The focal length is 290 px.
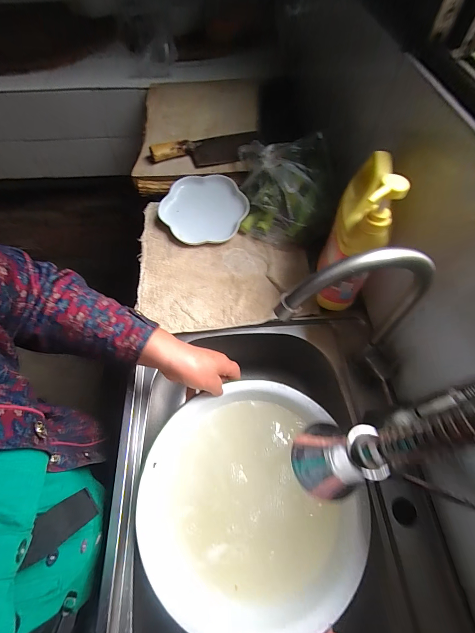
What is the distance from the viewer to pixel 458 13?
1.197 feet

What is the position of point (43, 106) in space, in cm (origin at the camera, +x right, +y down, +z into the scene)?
(-66.8, -72.3, 100.4)

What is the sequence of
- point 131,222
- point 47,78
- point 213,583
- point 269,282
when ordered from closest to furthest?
point 213,583 < point 269,282 < point 47,78 < point 131,222

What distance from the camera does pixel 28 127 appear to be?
1.050 meters

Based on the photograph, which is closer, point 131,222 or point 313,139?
point 313,139

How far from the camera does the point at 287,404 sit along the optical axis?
1.520 ft

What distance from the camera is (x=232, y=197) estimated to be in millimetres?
652

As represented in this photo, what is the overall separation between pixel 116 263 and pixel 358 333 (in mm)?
1492

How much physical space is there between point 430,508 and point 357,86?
3.641 ft

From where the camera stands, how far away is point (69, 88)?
95.9 centimetres

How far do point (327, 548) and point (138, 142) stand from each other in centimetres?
128.7

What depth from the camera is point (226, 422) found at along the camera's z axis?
0.456m

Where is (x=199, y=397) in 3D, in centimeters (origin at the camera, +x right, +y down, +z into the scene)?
(-5.7, 12.2, 44.3)

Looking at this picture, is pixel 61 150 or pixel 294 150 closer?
pixel 294 150

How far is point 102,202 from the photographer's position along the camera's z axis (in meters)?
1.343

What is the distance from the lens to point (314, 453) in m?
0.218

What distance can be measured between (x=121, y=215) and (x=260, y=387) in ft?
4.137

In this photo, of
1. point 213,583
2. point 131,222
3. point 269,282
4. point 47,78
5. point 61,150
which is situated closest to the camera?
point 213,583

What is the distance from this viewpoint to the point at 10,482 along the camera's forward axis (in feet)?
0.671

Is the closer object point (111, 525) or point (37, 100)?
point (111, 525)

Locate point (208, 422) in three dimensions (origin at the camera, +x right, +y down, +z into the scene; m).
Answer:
(-0.045, 0.165, 0.455)

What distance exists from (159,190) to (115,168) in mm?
677

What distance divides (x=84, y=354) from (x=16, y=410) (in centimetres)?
18.3
